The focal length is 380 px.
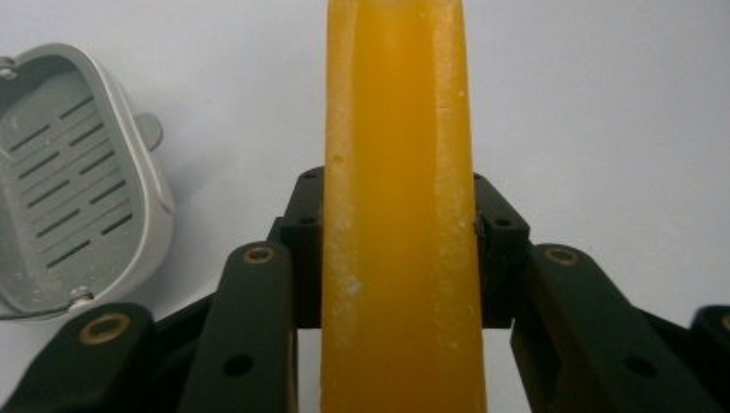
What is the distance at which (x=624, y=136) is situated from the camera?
23.9 cm

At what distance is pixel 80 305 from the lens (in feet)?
0.487

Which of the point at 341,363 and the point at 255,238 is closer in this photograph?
the point at 341,363

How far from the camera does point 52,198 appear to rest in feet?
0.582

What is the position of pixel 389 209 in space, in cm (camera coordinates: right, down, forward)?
(0.5, 0.0, 7.9)

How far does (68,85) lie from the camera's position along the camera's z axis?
18.3cm

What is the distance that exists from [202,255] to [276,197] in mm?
51

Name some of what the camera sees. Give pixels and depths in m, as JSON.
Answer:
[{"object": "grey soap dish", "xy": [73, 181], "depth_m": 0.177}]

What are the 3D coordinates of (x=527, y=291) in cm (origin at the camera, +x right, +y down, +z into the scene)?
(3.3, 1.7, 7.6)

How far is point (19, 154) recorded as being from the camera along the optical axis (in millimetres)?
184

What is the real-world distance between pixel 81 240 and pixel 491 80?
0.808ft

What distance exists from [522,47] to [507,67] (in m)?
0.020

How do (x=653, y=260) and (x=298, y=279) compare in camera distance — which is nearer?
(x=298, y=279)

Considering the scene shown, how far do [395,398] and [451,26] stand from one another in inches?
3.26

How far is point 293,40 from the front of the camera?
9.58 inches

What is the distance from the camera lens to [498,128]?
0.236 metres

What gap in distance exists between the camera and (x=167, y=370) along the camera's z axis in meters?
0.062

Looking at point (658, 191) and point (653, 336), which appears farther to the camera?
point (658, 191)
